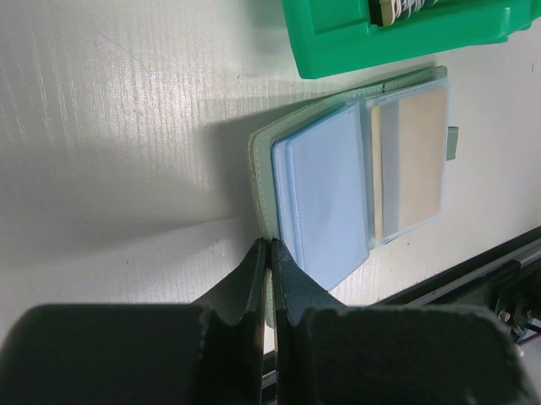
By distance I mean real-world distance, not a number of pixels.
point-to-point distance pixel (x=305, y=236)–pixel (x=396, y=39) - 0.089 m.
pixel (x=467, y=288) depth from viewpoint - 0.320 m.
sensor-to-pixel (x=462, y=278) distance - 0.315 m.
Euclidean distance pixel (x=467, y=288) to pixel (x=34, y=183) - 0.357 m.
